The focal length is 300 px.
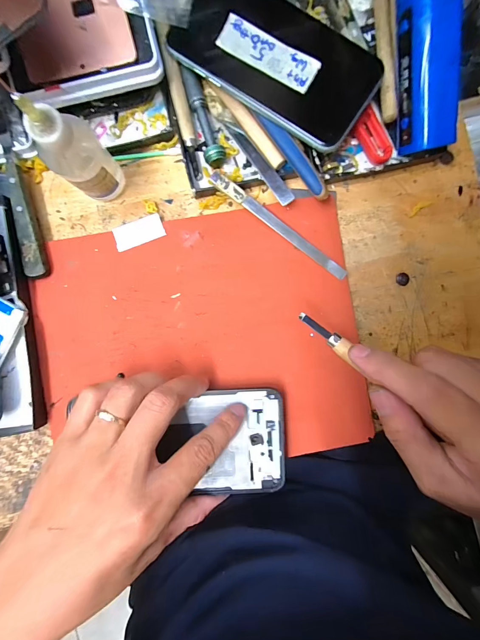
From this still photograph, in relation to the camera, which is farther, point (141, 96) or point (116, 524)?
point (141, 96)

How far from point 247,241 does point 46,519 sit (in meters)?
0.220

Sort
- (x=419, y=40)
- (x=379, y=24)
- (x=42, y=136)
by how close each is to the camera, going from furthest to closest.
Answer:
(x=379, y=24) > (x=419, y=40) > (x=42, y=136)

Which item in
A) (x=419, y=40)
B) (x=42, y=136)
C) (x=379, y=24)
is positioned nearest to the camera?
(x=42, y=136)

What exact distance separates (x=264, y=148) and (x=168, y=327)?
159 millimetres

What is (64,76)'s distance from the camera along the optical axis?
20.0 cm

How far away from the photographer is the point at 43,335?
24.3cm

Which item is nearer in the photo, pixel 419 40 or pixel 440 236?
pixel 419 40

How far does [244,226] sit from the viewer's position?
0.802 feet

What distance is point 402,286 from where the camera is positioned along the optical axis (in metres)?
0.255

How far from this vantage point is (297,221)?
0.246 metres

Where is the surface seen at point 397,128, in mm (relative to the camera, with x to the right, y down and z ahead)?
(123, -148, 237)

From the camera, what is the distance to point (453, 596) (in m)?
0.472

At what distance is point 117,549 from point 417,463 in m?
0.176

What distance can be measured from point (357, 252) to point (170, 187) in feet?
0.536

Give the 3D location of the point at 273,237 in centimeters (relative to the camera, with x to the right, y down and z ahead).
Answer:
(2.7, -6.7, 24.5)

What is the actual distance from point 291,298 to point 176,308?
94 mm

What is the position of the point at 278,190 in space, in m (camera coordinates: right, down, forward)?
(0.029, -0.100, 0.234)

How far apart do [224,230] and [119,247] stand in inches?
3.37

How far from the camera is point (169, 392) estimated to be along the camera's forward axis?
0.189 metres

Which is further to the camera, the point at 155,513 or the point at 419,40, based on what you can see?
the point at 419,40

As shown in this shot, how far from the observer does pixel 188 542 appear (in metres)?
0.339

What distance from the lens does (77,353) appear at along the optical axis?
242mm
